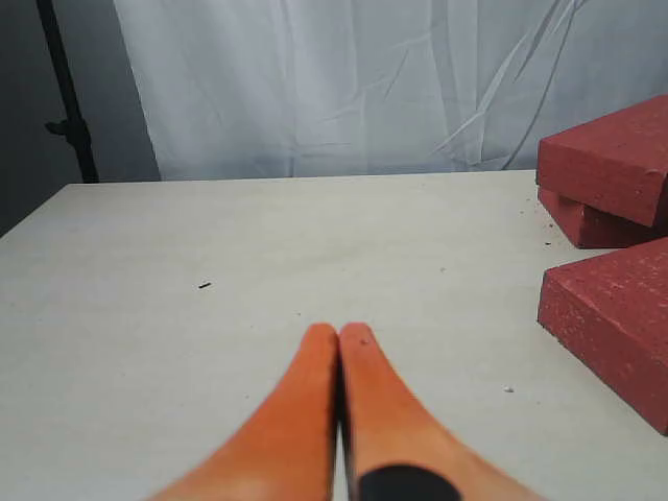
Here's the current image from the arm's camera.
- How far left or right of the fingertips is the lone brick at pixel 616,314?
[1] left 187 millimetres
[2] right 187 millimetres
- 2
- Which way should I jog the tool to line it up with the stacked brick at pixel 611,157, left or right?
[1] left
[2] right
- 2
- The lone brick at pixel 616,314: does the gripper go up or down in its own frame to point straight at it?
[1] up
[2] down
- 2
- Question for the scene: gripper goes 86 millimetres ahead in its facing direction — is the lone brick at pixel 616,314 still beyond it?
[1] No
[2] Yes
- 2
